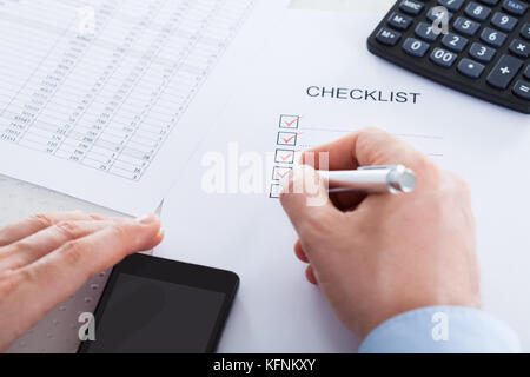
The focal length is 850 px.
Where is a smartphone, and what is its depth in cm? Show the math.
Location: (161, 308)
Edges: (87, 328), (234, 293)
Apparent size = √((234 − 87)² + (328 − 293)²) = 151 px
True size ≈ 8.6 cm
Depth = focal length × true size ÷ apparent size = 850 × 8.6 ÷ 151 = 48.4 cm
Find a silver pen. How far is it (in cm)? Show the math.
Location: (371, 179)
Edges: (322, 177), (415, 179)
Apparent size = √((415 − 322)² + (179 − 177)²) = 93 px
True size ≈ 4.9 cm
Depth = focal length × true size ÷ apparent size = 850 × 4.9 ÷ 93 = 44.8 cm
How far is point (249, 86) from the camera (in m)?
0.60
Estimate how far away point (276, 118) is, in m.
0.58
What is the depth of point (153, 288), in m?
0.49
